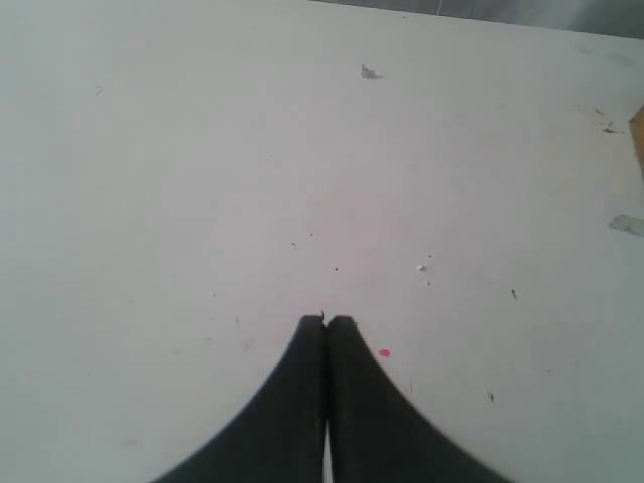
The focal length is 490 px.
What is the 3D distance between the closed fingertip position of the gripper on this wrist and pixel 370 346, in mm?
152

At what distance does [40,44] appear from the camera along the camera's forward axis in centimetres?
50.9

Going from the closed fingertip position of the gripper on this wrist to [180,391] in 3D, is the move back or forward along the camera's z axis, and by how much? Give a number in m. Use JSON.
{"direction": "forward", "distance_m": 0.119}

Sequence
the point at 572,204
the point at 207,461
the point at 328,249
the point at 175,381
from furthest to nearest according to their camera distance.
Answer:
the point at 572,204
the point at 328,249
the point at 175,381
the point at 207,461

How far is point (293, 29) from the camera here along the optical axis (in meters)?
0.576

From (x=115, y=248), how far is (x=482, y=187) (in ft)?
0.867

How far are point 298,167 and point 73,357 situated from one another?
0.665 feet

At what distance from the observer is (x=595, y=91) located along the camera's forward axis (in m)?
0.514

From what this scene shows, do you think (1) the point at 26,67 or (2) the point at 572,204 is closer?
(2) the point at 572,204

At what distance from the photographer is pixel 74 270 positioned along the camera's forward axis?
290mm

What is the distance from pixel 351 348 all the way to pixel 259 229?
235mm

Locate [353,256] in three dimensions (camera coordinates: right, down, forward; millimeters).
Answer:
(21, 24, 315)

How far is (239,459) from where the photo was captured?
64 millimetres

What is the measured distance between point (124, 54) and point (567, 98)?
44.5 centimetres

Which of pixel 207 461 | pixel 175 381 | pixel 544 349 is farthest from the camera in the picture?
pixel 544 349

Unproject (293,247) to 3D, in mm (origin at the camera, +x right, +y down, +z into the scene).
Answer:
(-17, 18, 318)

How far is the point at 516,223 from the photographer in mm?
352

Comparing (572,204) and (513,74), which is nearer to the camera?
(572,204)

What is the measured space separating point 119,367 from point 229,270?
8.1 centimetres

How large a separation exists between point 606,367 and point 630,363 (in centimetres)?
1.5

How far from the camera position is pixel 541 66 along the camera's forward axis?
1.798 feet

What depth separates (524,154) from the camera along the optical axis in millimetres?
419

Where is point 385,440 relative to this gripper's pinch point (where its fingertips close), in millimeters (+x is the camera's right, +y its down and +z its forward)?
(7, -2, -51)

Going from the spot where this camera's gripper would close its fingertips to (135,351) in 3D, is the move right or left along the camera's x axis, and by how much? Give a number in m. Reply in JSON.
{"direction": "left", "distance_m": 0.095}

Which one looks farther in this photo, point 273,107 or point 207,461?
point 273,107

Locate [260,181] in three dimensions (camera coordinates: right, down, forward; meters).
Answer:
(-0.045, -0.028, 0.366)

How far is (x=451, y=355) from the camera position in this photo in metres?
0.265
